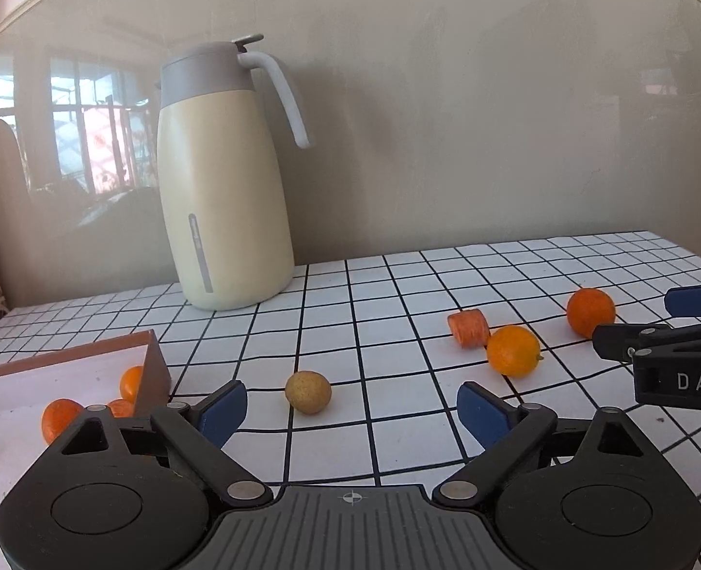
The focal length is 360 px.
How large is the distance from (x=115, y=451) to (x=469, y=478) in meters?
0.077

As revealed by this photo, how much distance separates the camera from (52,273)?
1.570 feet

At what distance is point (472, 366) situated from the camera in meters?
0.242

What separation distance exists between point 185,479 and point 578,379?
0.795 feet

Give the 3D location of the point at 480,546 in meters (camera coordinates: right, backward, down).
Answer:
(0.020, -0.044, 0.041)

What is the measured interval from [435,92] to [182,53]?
12.31 inches

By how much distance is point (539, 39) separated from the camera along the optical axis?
38.7cm

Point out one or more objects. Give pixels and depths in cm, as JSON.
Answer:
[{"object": "yellow-orange fruit", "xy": [514, 350], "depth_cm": 21.3}, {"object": "tall cream jug", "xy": [222, 182], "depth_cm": 31.8}, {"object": "mandarin", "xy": [591, 311], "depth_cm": 23.1}, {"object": "small tan round fruit", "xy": [308, 393], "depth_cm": 20.8}, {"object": "brown box", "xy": [154, 366], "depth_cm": 22.1}]

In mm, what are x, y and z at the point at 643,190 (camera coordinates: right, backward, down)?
(521, -475, -175)

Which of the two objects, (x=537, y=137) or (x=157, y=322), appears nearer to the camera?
(x=157, y=322)

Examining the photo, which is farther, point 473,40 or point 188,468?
point 473,40

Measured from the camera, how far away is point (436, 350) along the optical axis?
265 mm

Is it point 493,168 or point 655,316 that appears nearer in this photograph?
point 655,316

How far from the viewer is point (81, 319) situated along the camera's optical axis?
38.1 centimetres

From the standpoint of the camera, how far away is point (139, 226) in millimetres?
465

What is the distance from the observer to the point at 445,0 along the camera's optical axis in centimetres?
36.8

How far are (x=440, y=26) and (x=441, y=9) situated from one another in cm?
2.8

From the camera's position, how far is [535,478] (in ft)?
0.191
